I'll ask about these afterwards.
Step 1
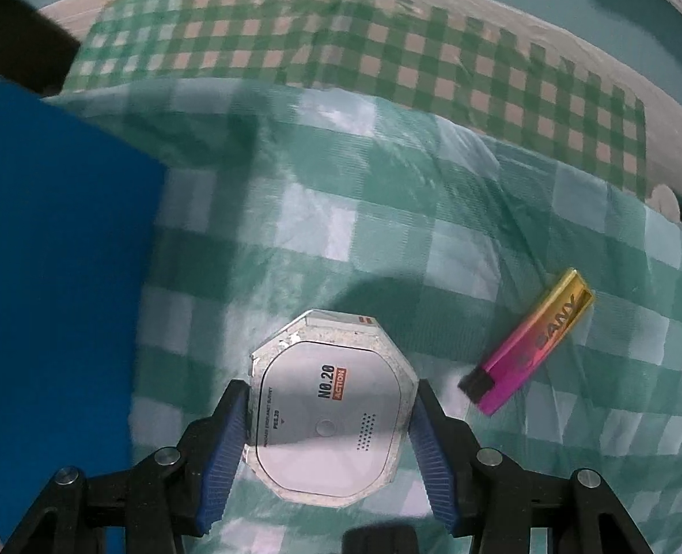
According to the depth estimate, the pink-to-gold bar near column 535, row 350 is 14.1 centimeters from the camera.
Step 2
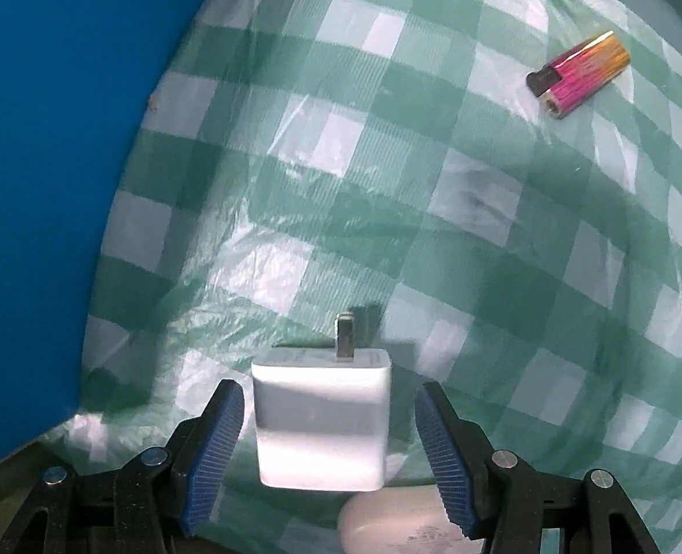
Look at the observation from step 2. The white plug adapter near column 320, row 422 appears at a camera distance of 10.9 centimeters.
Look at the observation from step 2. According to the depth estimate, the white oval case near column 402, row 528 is 11.1 centimeters from the camera.
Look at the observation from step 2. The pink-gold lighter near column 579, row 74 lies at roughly 11.5 centimeters from the camera.
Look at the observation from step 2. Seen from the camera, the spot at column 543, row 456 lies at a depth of 13.3 centimeters.
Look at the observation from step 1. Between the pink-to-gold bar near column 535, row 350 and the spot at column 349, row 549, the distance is 13.3 centimeters.
